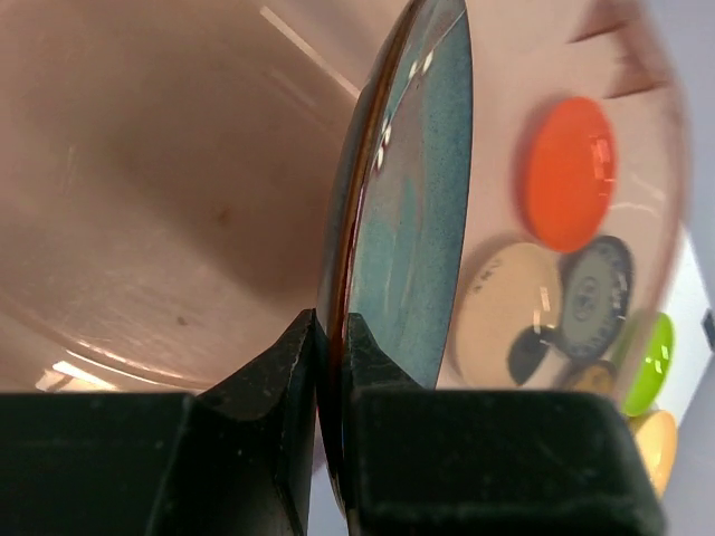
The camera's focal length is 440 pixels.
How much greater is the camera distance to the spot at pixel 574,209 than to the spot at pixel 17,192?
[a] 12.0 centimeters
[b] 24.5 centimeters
[b] 24.5 centimeters
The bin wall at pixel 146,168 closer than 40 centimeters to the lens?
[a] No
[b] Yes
[b] Yes
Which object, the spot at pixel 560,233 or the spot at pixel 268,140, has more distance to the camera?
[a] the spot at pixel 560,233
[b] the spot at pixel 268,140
[a] the spot at pixel 560,233
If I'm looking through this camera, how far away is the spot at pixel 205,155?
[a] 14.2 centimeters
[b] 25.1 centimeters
[b] 25.1 centimeters
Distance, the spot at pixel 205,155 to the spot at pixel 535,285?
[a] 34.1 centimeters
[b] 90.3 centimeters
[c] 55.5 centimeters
[a] 34.1 centimeters
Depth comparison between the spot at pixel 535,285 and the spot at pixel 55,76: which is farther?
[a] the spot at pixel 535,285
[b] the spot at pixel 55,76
[a] the spot at pixel 535,285
